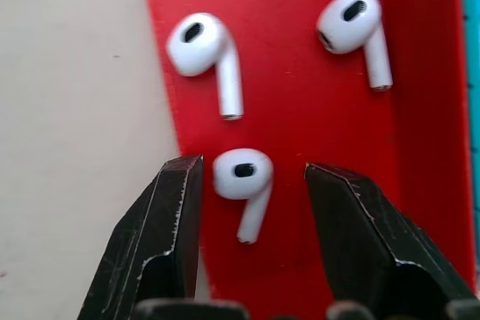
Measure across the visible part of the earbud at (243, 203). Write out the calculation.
Actual size ≈ 2.9 cm
Opposite edges: (243, 149), (243, 242)
Apparent size = 242 - 149 = 93 px
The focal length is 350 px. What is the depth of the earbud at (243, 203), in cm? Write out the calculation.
Depth = focal length × actual size / apparent size = 350 × 2.9 / 93 = 10.9 cm
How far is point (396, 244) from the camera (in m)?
0.06
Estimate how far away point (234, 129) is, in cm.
11.0
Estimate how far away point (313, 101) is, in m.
0.11
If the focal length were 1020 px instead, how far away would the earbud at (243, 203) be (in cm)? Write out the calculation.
Depth = focal length × actual size / apparent size = 1020 × 2.9 / 93 = 31.8 cm
